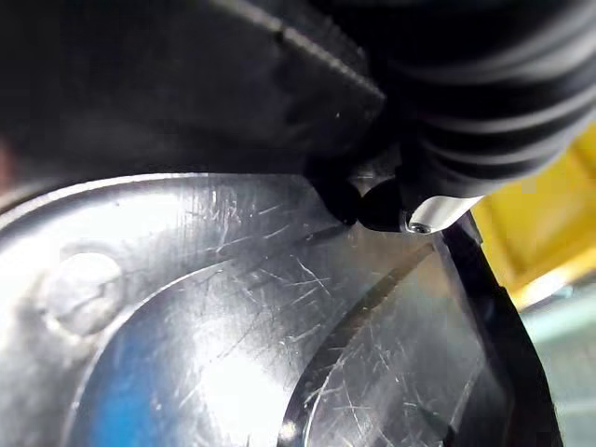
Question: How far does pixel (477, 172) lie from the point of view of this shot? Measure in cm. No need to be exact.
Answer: approx. 7 centimetres

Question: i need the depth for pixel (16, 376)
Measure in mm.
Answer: approx. 66 millimetres

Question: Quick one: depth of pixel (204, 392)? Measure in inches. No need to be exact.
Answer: approx. 4 inches

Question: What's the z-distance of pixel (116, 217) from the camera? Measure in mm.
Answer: approx. 85 millimetres

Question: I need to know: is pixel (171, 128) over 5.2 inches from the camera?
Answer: no

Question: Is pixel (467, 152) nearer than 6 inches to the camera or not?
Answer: yes

